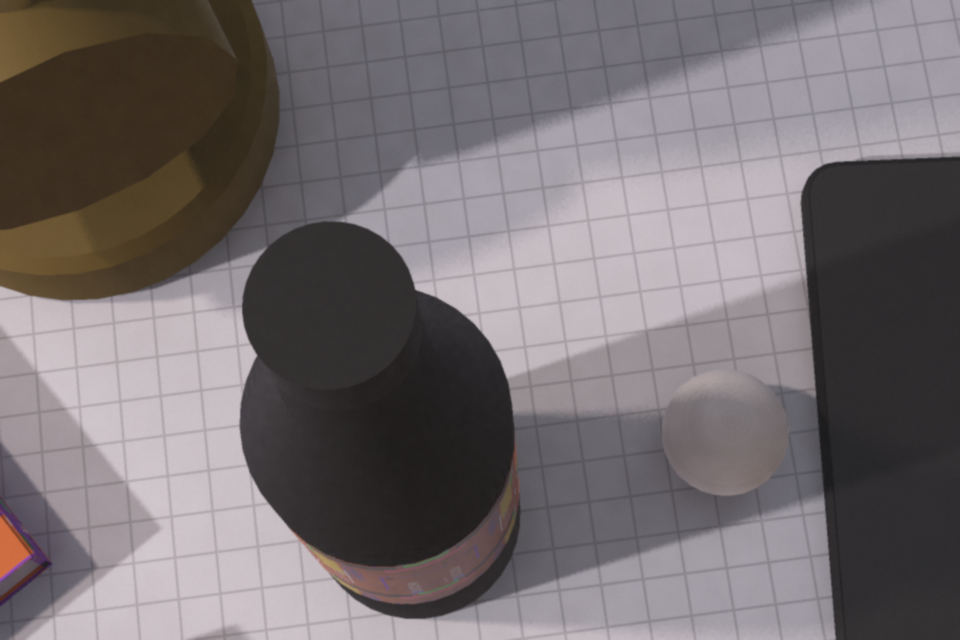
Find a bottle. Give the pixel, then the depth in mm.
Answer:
[378, 423], 353 mm

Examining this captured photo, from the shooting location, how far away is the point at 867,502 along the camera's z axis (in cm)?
53.6

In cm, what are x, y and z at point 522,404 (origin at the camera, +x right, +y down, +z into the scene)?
(1.2, 2.5, 55.5)

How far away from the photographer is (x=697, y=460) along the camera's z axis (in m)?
0.519

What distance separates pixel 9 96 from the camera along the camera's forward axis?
0.439 meters

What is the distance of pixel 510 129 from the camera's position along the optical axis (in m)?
0.577

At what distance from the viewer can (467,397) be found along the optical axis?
1.277ft

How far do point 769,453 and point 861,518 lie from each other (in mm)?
38

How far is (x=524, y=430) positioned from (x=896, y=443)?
107mm

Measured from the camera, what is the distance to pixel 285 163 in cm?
57.7

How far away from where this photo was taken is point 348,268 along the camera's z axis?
12.83 inches

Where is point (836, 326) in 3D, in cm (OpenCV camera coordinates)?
(10.3, 0.2, 54.9)

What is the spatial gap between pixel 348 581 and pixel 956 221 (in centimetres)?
21.3

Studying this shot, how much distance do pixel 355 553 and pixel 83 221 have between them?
172mm

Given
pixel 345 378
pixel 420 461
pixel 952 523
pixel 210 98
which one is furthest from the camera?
pixel 952 523

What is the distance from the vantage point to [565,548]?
544mm

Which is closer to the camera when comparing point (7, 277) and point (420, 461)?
point (420, 461)

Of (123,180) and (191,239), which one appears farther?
(191,239)
